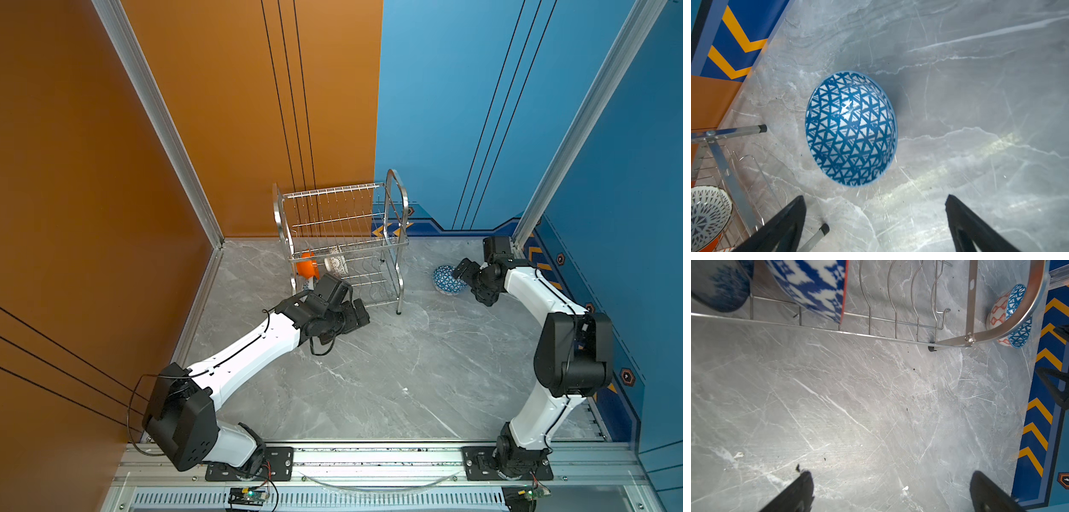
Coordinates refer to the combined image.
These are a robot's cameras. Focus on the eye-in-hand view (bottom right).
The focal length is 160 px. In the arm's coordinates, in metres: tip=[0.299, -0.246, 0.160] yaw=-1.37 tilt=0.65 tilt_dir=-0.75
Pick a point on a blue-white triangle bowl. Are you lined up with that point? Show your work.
Blue-white triangle bowl: pixel (1020, 334)
Spot straight below the gripper: (832, 418)
Offset right in the image ≈ 0.402 m
Offset up in the image ≈ 0.134 m
Image right, in the arm's axes = (cos(yaw), sin(yaw)) = (cos(-1.37), sin(-1.37)) = (0.199, -0.980)
Image up, in the arm's axes = (-sin(yaw), cos(yaw)) = (0.980, 0.199)
Move = offset right × image right + offset up × image up = 0.402 × (0.199, -0.980) + 0.134 × (0.980, 0.199) = (0.211, -0.367) m
Goal = tip + move = (0.299, -0.246) + (0.211, -0.367) = (0.510, -0.613) m
Length of the move = √(0.211² + (-0.367)²) = 0.423 m
Lined up (within 0.02 m)? 0.423 ≥ 0.02, so no
